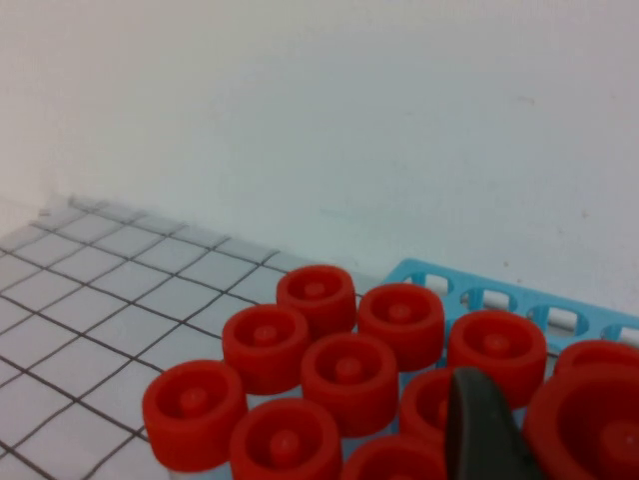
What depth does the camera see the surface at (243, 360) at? 7.3 inches
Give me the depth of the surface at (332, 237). 15.4 inches
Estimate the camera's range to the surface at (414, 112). 12.5 inches
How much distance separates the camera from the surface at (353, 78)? 12.9 inches
